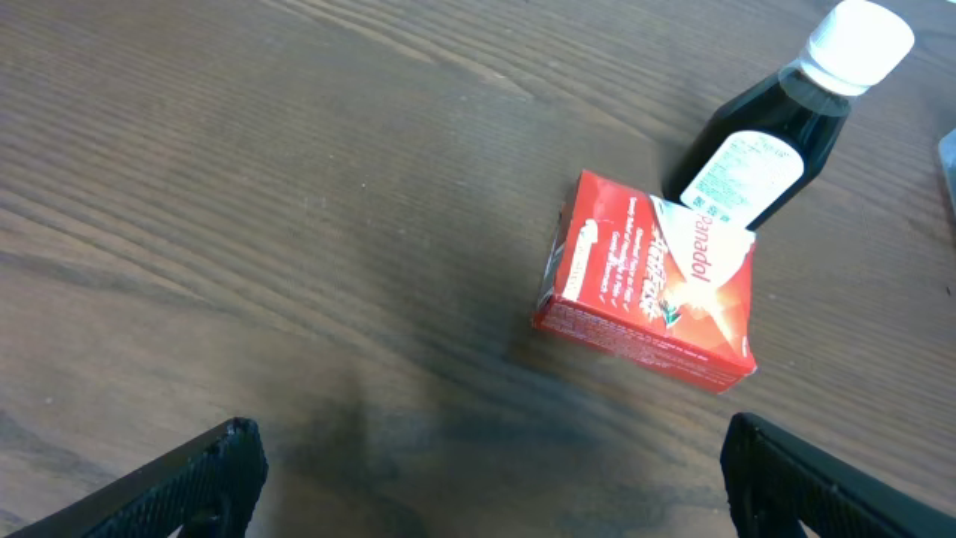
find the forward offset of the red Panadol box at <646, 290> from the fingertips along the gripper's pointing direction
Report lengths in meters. Approximately 0.101 meters.
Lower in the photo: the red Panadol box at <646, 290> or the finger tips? The finger tips.
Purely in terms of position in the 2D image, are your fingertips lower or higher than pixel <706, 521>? Higher.
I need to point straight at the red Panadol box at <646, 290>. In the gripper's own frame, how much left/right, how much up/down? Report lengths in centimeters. 6.7 centimeters right / 2.1 centimeters down.
